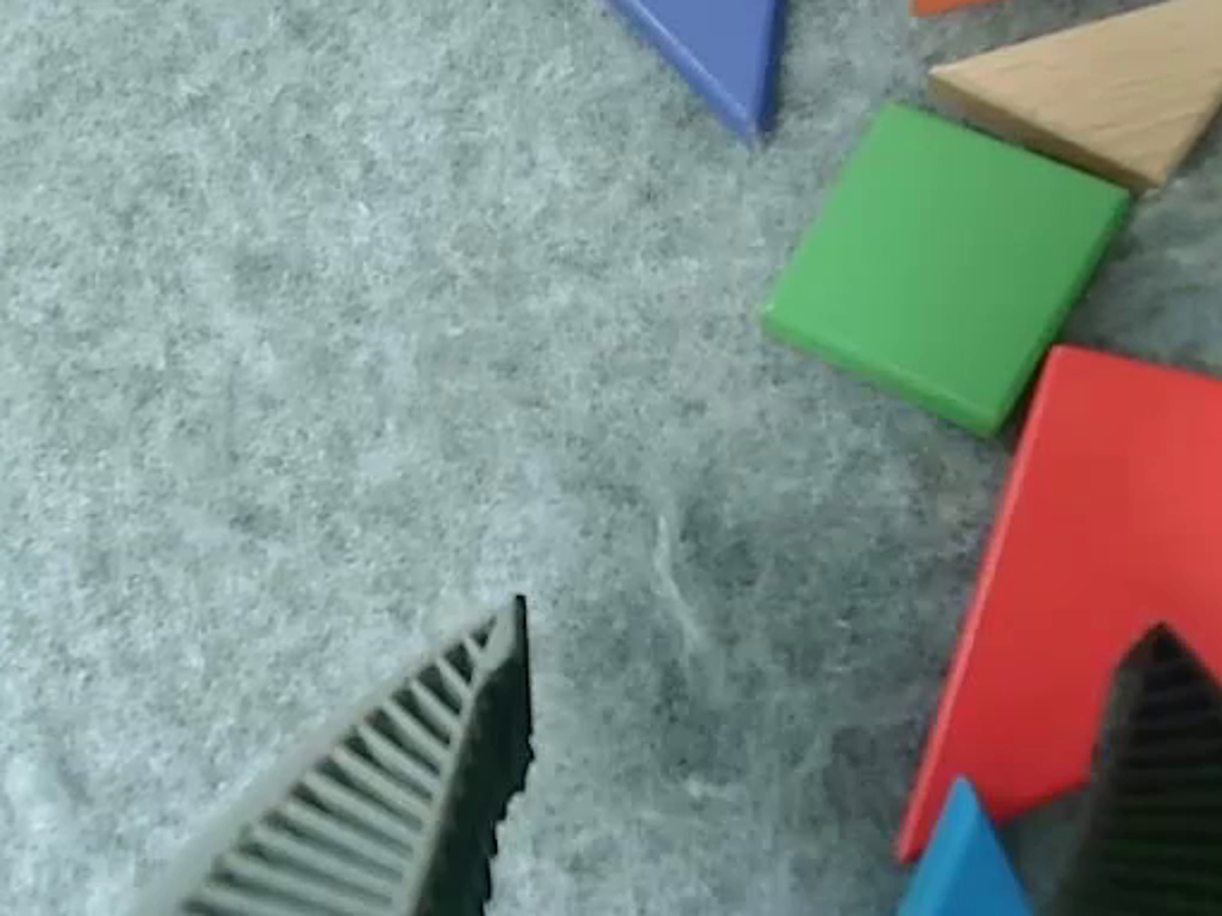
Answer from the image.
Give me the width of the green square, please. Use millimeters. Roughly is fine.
roughly 34 millimetres

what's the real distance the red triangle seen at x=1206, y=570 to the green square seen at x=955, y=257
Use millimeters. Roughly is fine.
roughly 49 millimetres

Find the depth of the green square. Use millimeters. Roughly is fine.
roughly 141 millimetres

